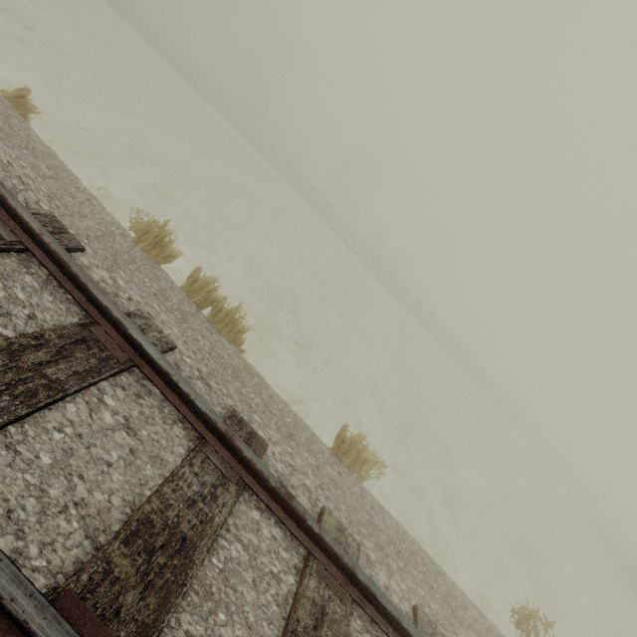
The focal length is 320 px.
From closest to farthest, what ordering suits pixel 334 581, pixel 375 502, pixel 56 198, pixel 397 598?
pixel 334 581
pixel 397 598
pixel 56 198
pixel 375 502

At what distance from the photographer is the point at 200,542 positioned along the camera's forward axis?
2201mm

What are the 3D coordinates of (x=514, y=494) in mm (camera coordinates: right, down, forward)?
(8736, 7847, 14227)

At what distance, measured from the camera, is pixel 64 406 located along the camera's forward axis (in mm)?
2215

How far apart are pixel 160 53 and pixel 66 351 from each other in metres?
34.5

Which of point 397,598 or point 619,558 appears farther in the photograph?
point 619,558

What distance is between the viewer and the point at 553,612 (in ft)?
29.3

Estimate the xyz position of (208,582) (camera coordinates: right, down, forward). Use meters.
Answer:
(-0.73, 1.76, 2.12)

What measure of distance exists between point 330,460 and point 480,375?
107 feet

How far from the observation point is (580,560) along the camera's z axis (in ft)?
46.7

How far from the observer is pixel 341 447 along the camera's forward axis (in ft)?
15.4

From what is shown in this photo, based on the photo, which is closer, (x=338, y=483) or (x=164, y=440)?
(x=164, y=440)

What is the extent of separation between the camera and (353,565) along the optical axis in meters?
2.82

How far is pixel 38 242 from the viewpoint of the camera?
285 centimetres

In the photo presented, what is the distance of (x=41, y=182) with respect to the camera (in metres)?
3.69

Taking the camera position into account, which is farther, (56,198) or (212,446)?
(56,198)

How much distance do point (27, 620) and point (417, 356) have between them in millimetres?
20029

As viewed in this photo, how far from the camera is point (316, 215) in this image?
2959 centimetres

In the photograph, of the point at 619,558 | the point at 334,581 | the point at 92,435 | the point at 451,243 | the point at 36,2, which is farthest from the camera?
the point at 451,243

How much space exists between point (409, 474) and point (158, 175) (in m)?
11.3

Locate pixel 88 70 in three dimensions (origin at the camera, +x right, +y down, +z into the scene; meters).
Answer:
(-8.52, -9.18, 11.77)

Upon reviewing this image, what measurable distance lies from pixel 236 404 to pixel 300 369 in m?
4.50
